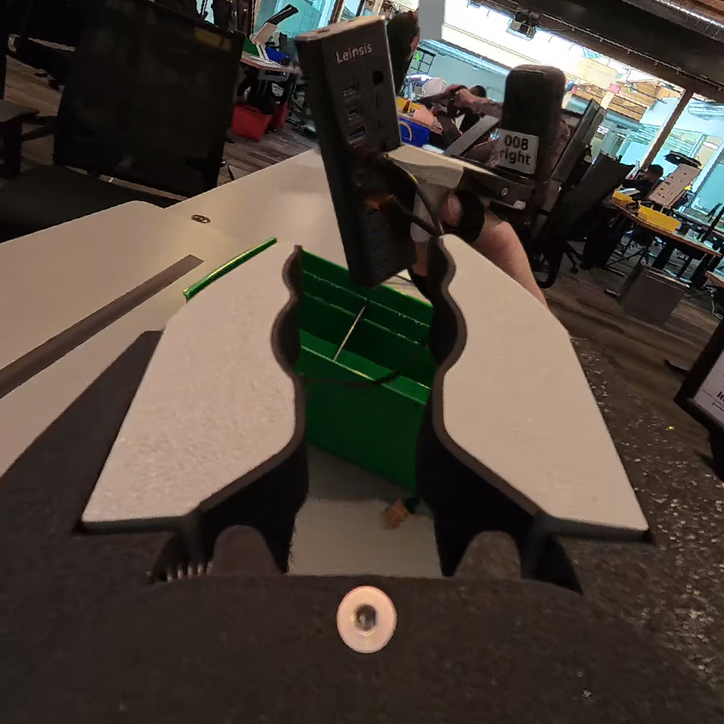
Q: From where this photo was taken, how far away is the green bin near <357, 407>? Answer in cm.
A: 43.9cm
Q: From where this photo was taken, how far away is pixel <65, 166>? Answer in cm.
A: 141.5cm
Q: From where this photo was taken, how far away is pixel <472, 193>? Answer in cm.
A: 31.0cm
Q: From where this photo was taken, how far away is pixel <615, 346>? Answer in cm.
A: 323.3cm
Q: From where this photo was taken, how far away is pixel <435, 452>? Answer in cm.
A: 7.5cm
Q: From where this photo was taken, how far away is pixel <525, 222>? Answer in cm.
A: 40.2cm
